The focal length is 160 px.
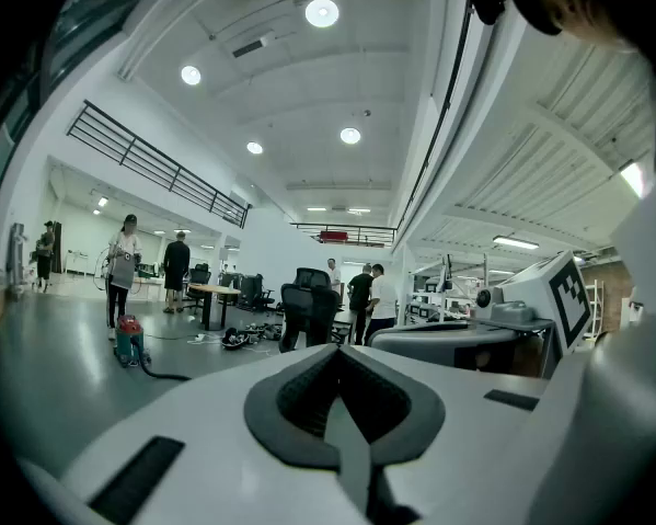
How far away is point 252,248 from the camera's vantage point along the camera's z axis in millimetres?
5897

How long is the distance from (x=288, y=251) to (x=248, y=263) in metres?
1.64

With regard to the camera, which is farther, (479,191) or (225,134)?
(225,134)

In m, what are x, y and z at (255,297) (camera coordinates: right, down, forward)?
(-2.177, 1.049, 4.751)

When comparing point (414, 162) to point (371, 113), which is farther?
point (414, 162)

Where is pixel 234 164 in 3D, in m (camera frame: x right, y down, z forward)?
(-3.548, -3.680, 5.358)

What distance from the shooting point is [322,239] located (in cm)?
723.2

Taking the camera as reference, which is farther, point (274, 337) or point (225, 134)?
point (225, 134)

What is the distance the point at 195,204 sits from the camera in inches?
163.76

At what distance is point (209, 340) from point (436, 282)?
3.74 meters

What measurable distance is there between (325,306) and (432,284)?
2111mm

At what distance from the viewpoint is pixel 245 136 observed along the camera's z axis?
16.029 feet

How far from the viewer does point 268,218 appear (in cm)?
602.3

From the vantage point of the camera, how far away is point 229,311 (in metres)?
4.21

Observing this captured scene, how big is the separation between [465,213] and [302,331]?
3065 millimetres

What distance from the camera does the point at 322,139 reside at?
4.90 metres

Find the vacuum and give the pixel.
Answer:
(127, 339)

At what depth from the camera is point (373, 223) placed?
9455mm
